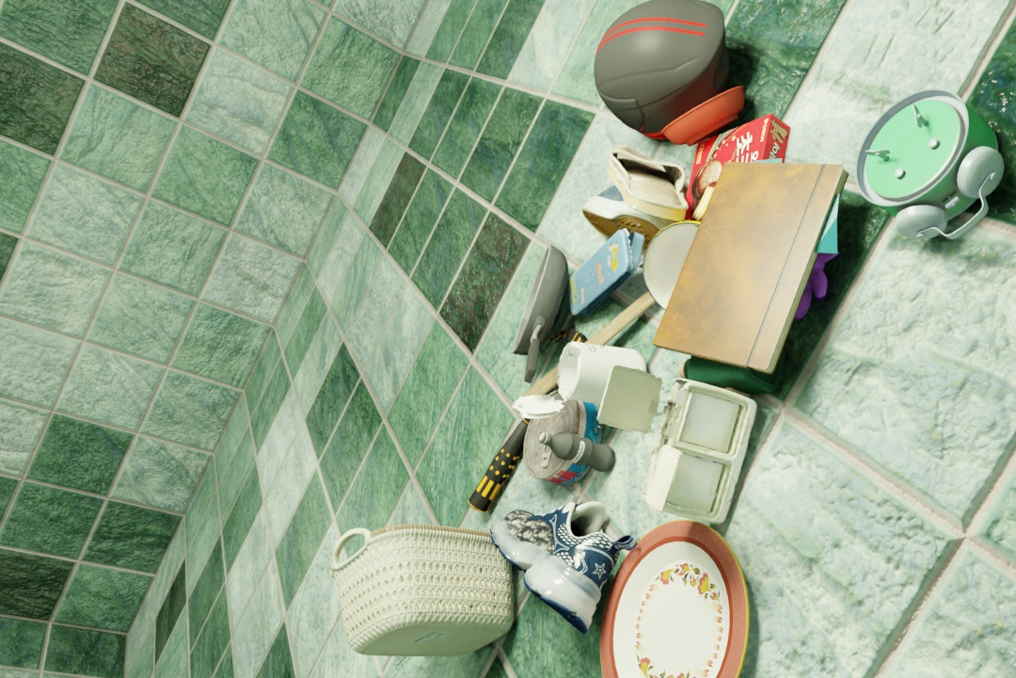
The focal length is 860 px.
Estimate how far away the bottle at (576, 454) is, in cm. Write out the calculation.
Opposite edges: (538, 437), (615, 462)
Real span across the view ~ 10.4 cm
Span in pixels = sqrt((615 - 538)**2 + (462 - 437)**2) = 81 px
Distance = focal length * real span / span in pixels = 860 * 10.4 / 81 = 110.4 cm
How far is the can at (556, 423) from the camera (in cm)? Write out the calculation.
Opposite edges: (567, 401), (567, 484)
Real span across the view ~ 11.7 cm
Span in pixels = 484 - 401 = 83 px
Distance = focal length * real span / span in pixels = 860 * 11.7 / 83 = 121.2 cm
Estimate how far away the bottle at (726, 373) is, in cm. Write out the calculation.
Opposite edges: (681, 373), (783, 378)
Real span across the view ~ 11.5 cm
Span in pixels = sqrt((783 - 681)**2 + (378 - 373)**2) = 102 px
Distance = focal length * real span / span in pixels = 860 * 11.5 / 102 = 97.0 cm
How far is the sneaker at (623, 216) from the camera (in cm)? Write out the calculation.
Opposite edges: (589, 199), (653, 237)
Real span across the view ~ 10.6 cm
Span in pixels = sqrt((653 - 589)**2 + (237 - 199)**2) = 74 px
Distance = focal length * real span / span in pixels = 860 * 10.6 / 74 = 123.2 cm
